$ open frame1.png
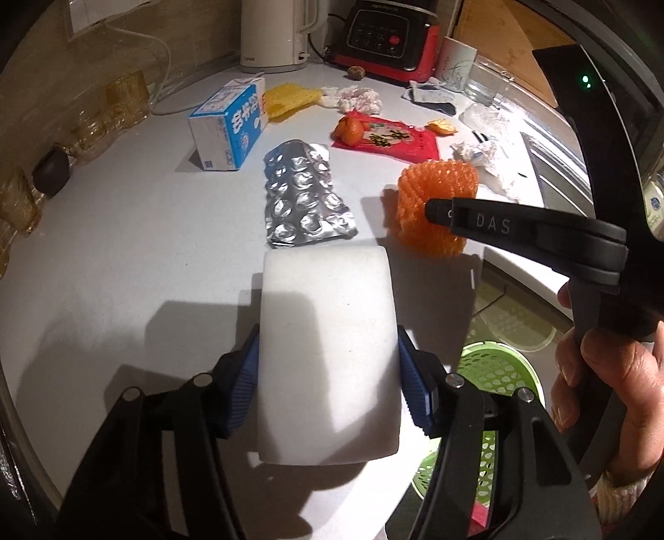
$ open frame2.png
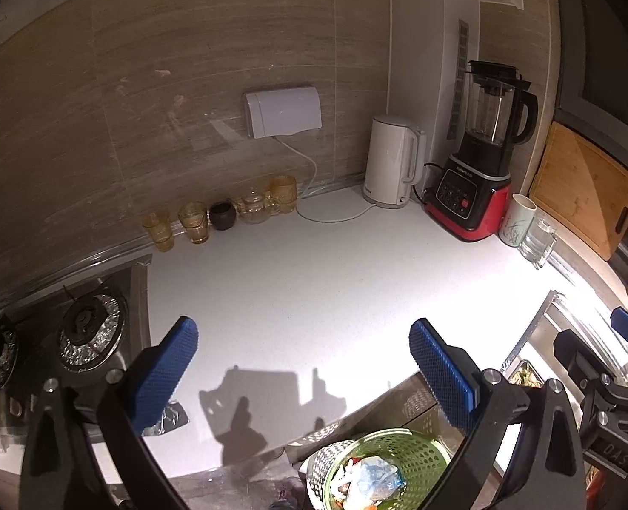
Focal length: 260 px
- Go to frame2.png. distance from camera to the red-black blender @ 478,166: 55.2 centimetres
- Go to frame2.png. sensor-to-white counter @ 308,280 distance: 54.0 centimetres
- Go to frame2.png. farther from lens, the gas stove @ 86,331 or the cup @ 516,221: the cup
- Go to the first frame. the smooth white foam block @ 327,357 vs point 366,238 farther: point 366,238
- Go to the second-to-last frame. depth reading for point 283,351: 10.2 centimetres
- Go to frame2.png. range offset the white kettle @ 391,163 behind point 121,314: 22.6 centimetres
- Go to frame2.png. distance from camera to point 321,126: 68.8 centimetres
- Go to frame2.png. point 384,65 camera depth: 64.1 centimetres
